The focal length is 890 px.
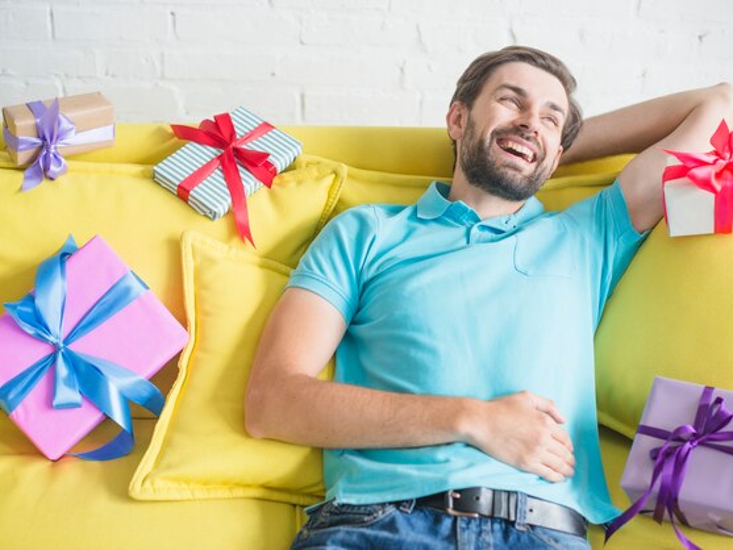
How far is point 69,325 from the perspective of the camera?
1.57 meters

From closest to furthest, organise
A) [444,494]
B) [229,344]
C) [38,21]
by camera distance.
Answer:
[444,494] → [229,344] → [38,21]

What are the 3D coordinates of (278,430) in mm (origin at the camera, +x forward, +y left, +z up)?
(1446, 144, -254)

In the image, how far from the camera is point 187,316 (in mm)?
1613

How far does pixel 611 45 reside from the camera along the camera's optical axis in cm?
232

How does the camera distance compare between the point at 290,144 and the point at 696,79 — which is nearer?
the point at 290,144

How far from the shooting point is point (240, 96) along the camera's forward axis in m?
2.28

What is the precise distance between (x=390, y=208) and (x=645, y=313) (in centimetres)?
51

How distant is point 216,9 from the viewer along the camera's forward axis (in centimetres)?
220

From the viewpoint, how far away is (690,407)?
1.34 metres

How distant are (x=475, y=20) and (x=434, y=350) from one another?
1.13m

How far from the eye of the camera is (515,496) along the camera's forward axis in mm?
1328

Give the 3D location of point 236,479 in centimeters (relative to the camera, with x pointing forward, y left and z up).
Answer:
(146, 21, -34)

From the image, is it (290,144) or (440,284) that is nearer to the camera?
(440,284)

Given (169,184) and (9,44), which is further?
(9,44)

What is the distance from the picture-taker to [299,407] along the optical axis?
142 centimetres

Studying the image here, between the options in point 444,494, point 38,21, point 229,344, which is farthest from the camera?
point 38,21

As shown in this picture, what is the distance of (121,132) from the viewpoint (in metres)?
1.87

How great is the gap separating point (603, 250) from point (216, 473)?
0.79 m

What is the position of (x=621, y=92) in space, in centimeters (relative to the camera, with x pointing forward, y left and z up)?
(237, -68, 49)

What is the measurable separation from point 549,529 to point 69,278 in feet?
3.03

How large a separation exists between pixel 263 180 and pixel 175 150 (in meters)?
0.24

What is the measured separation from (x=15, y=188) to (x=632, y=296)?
1.16 m
